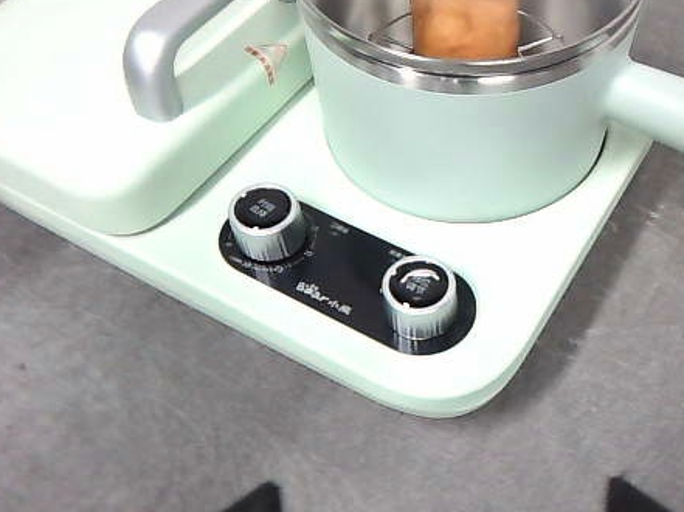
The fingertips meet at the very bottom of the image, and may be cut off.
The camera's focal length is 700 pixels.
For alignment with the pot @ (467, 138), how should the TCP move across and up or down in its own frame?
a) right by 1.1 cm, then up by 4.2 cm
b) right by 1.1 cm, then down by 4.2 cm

a

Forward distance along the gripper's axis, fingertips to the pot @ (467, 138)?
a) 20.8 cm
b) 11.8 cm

a

